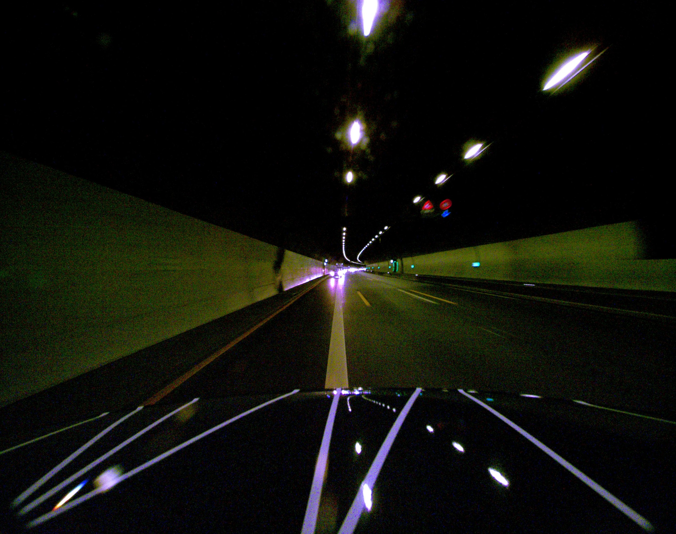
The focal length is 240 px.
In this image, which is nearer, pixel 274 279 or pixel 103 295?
pixel 103 295

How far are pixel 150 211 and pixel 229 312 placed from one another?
434 cm

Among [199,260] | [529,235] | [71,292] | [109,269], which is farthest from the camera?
[529,235]

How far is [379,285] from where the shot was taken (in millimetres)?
20725

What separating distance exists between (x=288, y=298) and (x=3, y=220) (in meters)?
10.6

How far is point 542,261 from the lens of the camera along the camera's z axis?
15.0m

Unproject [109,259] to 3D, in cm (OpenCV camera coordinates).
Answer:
(-416, -19, 429)

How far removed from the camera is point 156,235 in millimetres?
5287

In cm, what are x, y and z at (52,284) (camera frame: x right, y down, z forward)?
(-416, 21, 344)

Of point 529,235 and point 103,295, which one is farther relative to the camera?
point 529,235

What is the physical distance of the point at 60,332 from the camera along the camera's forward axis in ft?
11.5

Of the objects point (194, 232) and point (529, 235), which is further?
point (529, 235)

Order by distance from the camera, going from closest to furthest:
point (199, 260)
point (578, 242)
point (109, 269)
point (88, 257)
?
point (88, 257) → point (109, 269) → point (199, 260) → point (578, 242)

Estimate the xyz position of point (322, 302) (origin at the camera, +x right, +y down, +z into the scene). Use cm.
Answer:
(-82, 159, 1164)

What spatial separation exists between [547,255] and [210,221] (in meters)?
18.3

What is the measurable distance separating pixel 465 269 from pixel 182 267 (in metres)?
24.6

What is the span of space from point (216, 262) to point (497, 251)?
2024cm

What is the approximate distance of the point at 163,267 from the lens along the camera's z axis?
560 centimetres

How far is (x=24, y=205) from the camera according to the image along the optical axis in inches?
121

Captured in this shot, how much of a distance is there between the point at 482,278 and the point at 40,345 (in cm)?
2436

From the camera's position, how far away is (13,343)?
299 cm

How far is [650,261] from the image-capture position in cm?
1005

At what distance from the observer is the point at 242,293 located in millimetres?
9915
